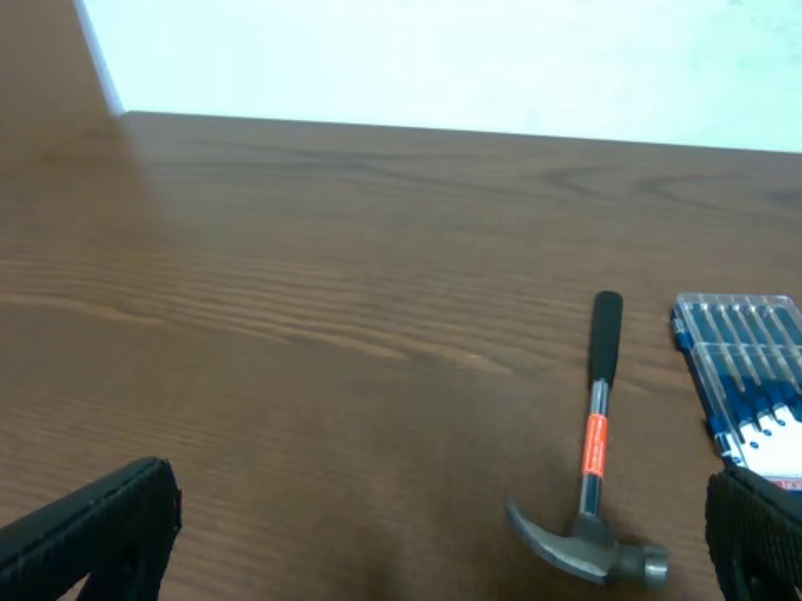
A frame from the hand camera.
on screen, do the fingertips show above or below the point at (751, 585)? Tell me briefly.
In the photo, the fingertips are above the point at (751, 585).

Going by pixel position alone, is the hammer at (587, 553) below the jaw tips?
Yes.

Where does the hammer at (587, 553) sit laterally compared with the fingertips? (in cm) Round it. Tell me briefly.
Estimate: 6 cm to the right.

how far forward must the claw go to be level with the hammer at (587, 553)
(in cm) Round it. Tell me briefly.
About 8 cm, forward only.

